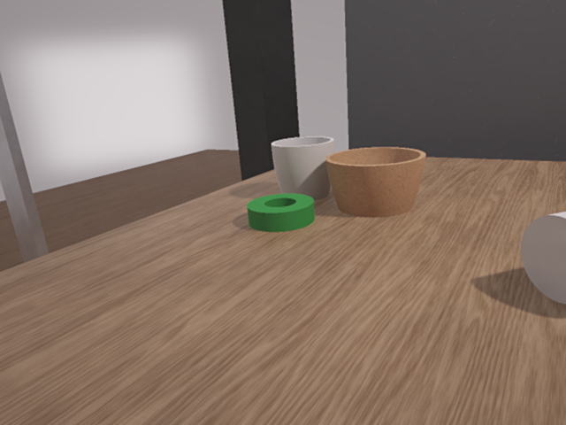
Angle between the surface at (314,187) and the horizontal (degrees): 78
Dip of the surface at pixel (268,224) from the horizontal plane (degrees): 90
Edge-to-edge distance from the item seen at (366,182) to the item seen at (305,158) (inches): 0.3
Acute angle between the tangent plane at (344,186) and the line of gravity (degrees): 12
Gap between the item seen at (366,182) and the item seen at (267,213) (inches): 1.0
